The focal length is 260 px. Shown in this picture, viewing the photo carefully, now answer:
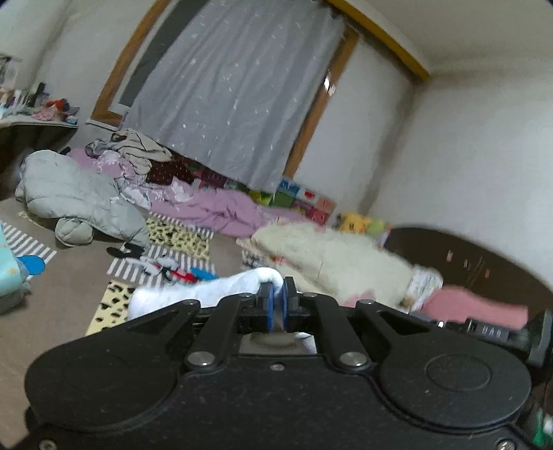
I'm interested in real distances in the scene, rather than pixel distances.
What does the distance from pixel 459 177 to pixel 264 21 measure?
1.73m

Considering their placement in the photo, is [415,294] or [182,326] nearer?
[182,326]

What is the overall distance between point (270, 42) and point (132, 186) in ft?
4.38

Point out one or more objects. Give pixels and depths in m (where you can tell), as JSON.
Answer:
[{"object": "white fluffy garment", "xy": [207, 294]}, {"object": "grey padded jacket", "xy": [80, 197], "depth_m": 0.602}, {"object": "cream fluffy blanket", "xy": [339, 256], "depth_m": 1.166}, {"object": "grey curtain", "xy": [235, 90], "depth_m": 1.542}]

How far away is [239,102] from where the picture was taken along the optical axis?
5.174 ft

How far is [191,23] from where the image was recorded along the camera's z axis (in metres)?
1.29

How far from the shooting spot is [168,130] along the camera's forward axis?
4.815ft

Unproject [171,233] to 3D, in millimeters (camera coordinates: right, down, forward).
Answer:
(-452, 46, 1029)

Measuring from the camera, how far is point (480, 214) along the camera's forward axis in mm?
1175

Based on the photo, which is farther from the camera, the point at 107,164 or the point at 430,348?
the point at 107,164

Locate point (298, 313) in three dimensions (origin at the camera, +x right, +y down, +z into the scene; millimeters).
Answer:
(8, 37, 102)

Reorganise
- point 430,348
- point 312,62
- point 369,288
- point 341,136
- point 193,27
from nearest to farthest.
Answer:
point 430,348 < point 369,288 < point 193,27 < point 312,62 < point 341,136

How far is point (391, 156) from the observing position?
6.750 feet

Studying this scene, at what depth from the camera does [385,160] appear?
208.6cm

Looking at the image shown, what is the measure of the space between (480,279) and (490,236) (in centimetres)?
27.4

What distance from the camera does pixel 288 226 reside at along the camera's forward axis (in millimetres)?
1368

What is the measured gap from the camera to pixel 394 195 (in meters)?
1.90

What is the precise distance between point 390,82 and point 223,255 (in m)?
2.04
